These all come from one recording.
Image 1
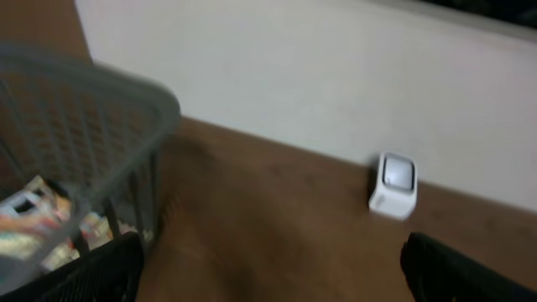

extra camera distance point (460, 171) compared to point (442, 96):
4.4 inches
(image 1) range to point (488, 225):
25.0 inches
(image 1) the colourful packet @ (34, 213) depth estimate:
15.6 inches
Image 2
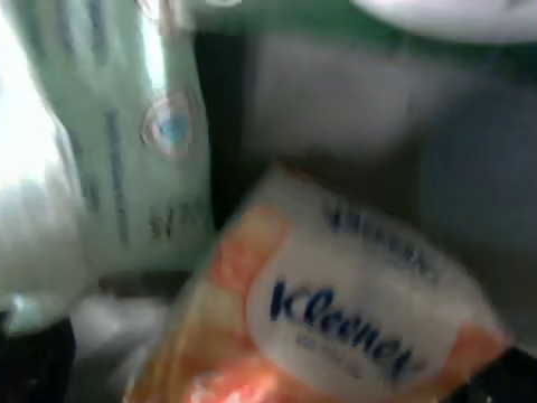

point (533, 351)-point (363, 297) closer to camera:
Point (363, 297)
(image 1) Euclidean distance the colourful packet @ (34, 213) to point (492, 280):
20.5 inches
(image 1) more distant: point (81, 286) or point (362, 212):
Point (362, 212)
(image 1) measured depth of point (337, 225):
22.2 inches
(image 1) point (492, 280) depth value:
2.4 inches
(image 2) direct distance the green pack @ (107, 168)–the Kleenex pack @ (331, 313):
1.6 inches
